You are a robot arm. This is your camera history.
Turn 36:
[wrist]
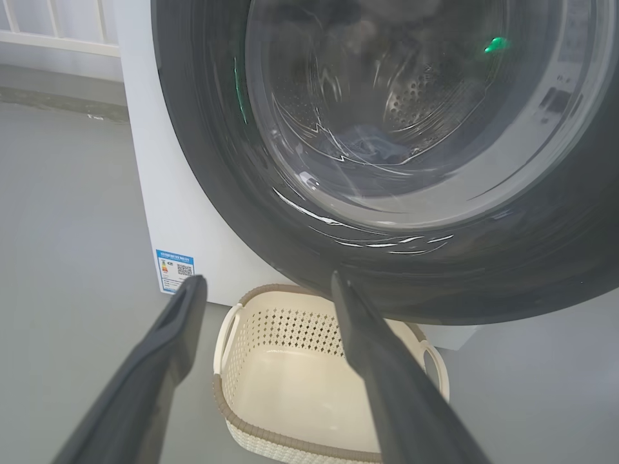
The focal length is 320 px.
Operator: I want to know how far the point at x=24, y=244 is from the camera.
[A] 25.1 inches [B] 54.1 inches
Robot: A
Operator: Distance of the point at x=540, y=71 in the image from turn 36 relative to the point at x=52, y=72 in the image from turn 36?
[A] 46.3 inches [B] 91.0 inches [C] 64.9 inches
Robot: C
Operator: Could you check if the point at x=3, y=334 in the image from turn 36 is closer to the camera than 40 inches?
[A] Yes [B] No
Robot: A
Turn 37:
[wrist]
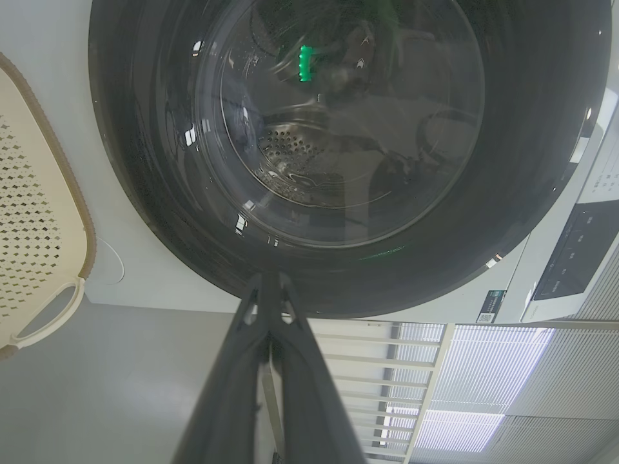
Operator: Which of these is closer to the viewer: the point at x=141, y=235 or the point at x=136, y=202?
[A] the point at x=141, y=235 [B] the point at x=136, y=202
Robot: B
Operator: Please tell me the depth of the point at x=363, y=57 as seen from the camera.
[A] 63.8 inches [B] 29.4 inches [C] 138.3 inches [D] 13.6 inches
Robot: D
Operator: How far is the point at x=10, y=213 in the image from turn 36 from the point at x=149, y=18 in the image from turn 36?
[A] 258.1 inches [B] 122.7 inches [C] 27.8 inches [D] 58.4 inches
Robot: C
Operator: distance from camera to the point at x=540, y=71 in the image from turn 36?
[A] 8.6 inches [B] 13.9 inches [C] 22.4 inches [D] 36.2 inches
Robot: B
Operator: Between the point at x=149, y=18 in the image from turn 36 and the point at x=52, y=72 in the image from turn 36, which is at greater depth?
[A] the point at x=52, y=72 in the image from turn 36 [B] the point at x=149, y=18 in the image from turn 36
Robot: A
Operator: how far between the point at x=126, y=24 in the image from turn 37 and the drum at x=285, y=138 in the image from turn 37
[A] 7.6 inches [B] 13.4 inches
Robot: A
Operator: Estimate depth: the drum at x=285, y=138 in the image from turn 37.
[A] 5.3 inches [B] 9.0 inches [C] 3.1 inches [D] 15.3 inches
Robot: D
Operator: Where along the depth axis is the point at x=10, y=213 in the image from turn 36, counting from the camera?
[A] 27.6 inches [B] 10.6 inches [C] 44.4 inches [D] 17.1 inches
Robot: A
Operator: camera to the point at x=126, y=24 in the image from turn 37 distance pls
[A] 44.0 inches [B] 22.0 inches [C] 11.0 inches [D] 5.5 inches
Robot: C
